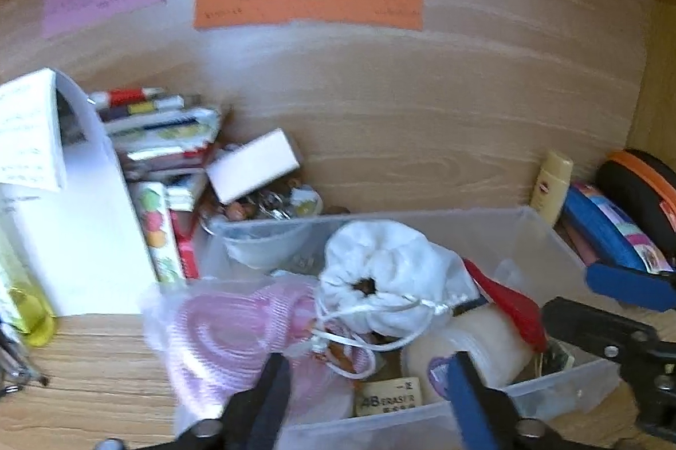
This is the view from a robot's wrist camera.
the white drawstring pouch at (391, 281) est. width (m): 0.071
